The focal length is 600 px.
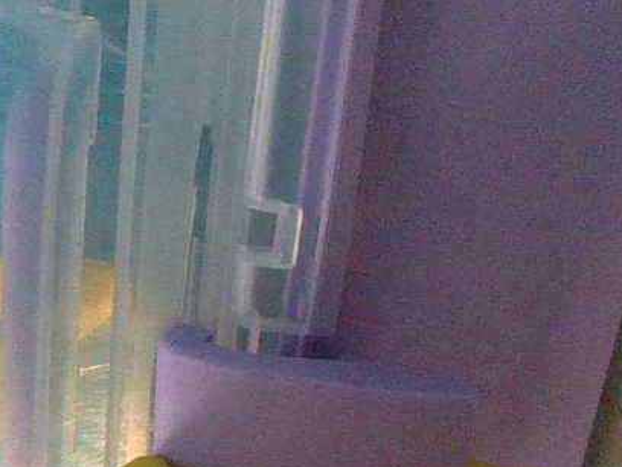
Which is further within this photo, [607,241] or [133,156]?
[607,241]

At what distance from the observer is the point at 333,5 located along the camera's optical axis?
0.088m

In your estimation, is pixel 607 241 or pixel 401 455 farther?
pixel 607 241

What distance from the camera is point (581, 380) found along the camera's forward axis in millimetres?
121

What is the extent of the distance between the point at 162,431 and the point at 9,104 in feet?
0.174

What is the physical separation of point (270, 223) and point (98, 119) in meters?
0.031

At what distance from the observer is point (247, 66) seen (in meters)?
0.089

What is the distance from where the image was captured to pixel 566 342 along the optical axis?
11.8 cm

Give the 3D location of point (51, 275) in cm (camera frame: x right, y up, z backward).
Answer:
(-4.1, -0.7, -9.4)

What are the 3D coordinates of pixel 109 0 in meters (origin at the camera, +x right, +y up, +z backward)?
(-0.030, 0.034, -0.090)

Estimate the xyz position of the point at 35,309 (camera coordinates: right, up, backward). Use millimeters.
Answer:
(-44, -12, -93)

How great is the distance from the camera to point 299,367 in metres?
0.081

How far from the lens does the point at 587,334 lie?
0.119 meters

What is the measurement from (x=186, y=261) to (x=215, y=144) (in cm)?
1.9

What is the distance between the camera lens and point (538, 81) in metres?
0.108

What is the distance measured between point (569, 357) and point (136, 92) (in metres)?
0.095

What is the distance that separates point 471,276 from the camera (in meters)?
0.108

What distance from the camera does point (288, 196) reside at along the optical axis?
0.297ft

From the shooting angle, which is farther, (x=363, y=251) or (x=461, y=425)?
(x=363, y=251)
